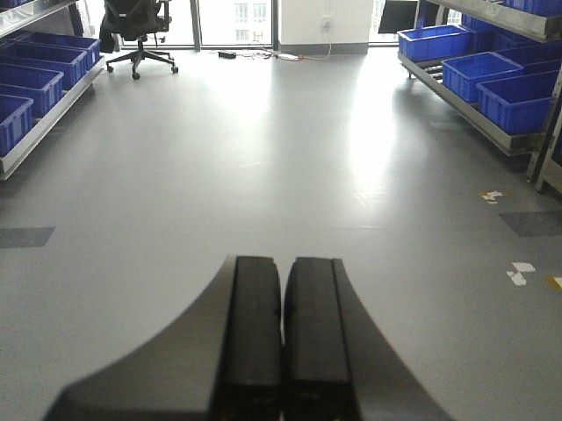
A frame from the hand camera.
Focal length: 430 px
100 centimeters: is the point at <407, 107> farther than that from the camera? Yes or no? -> yes
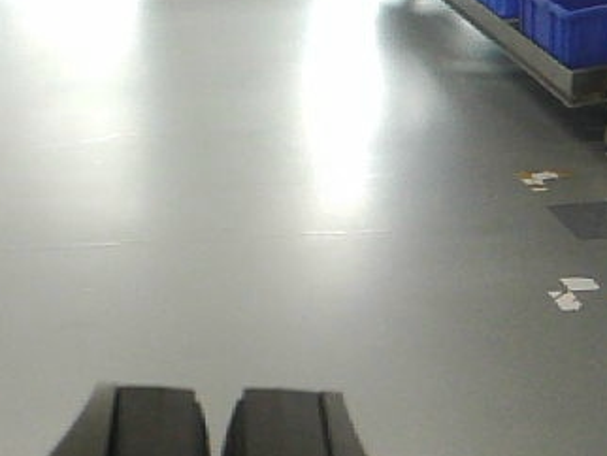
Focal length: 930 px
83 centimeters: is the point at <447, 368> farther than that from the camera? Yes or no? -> yes
